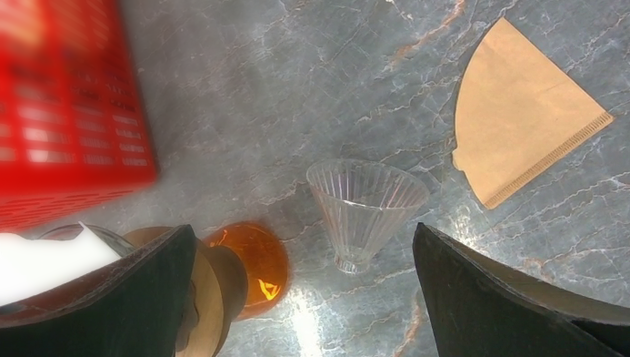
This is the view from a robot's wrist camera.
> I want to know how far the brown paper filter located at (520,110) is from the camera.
around 32.0cm
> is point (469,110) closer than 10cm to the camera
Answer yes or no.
no
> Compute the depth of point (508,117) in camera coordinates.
around 32.2cm
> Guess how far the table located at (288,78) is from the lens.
around 37.7cm
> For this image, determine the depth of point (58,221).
around 44.0cm
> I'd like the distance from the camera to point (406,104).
around 34.7cm
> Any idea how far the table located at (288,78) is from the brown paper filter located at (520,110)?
around 20.4cm
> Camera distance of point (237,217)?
around 38.4cm
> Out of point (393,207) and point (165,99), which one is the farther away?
point (165,99)
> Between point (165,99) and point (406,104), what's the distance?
around 24.8cm
